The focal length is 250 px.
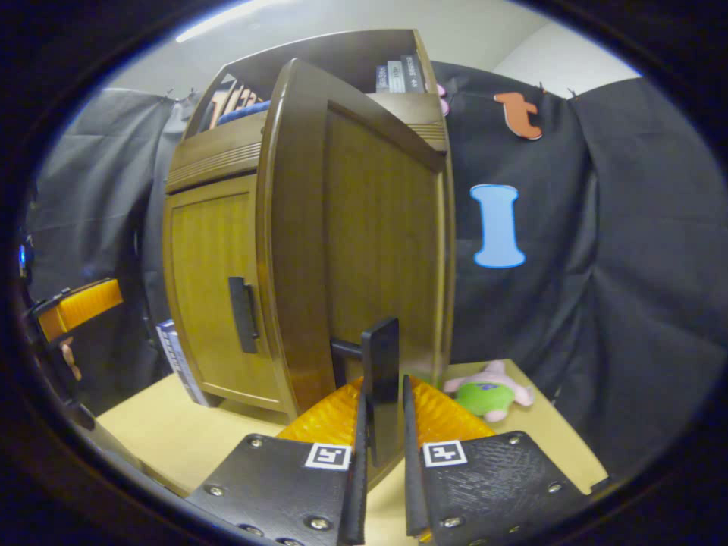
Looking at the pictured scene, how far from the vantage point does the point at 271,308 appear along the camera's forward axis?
116mm

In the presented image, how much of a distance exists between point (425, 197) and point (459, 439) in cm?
28.6

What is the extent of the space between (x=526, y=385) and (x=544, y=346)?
29.1 cm

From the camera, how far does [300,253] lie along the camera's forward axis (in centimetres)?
12.9

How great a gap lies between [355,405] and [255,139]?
45.5cm

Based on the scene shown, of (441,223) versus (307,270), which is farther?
(441,223)

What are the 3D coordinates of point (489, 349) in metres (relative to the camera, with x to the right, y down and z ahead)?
(0.436, 0.304, 0.731)

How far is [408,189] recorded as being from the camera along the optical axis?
245 mm

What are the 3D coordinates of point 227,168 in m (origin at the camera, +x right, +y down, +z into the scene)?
(-0.246, -0.209, 0.344)

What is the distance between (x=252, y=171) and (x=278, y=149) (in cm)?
30.0

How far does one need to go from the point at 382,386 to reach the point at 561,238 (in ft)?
2.851

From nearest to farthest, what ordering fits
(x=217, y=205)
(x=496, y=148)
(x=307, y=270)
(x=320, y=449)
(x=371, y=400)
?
1. (x=320, y=449)
2. (x=371, y=400)
3. (x=307, y=270)
4. (x=217, y=205)
5. (x=496, y=148)

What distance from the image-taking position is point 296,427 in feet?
0.266

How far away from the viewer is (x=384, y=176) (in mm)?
202

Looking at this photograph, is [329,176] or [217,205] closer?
[329,176]

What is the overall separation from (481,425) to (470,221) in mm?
723

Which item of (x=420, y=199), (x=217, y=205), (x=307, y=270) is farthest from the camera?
(x=217, y=205)

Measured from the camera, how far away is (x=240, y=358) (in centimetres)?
39.6

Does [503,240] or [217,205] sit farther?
[503,240]

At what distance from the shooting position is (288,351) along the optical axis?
0.120 m

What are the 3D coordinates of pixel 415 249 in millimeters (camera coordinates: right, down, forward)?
(58, -31, 269)

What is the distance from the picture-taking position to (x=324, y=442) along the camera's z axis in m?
0.071

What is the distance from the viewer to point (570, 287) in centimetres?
64.4
